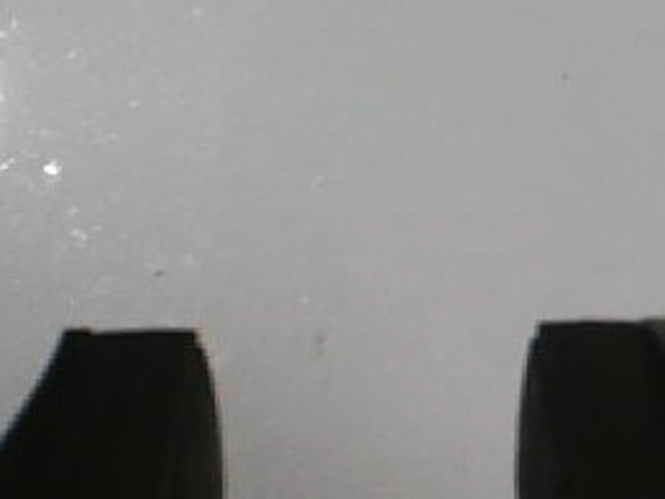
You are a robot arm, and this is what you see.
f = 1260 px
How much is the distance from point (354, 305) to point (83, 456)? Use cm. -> 23.4 centimetres
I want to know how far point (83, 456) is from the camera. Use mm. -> 91 millimetres
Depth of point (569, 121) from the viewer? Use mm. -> 349 millimetres
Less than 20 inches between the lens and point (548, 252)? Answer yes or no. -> yes
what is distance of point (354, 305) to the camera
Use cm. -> 32.4 centimetres
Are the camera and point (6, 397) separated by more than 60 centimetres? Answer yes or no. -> no
